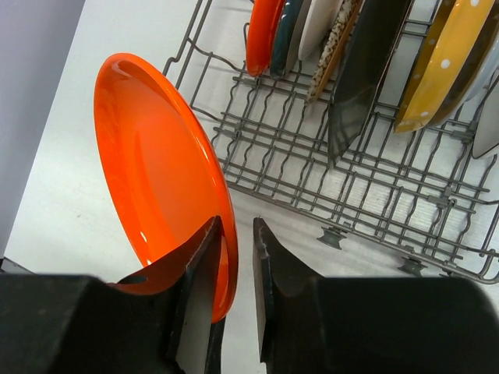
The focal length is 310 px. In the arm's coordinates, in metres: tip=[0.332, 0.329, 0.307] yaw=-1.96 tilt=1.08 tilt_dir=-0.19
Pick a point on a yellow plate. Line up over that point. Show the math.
Yellow plate: pixel (460, 19)
Going straight down, the gripper lands at: (317, 236)
Error right in the picture ≈ 0.133 m
Error up in the picture ≈ 0.153 m
Picture right, in the arm's axes = (cos(yaw), sin(yaw)) = (cos(-1.96), sin(-1.96)) = (-0.379, -0.925)
Picture up, in the arm's axes = (-sin(yaw), cos(yaw)) = (0.925, -0.379)
Move = error right · picture right + error up · picture up = 0.133 · (-0.379, -0.925) + 0.153 · (0.925, -0.379) = (0.091, -0.181) m
Target = tip + move = (0.332, 0.329) + (0.091, -0.181) = (0.423, 0.148) m
Distance to move = √(0.091² + (-0.181)²) = 0.203 m
Lined up already (within 0.02 m)? 0.203 ≥ 0.02, so no
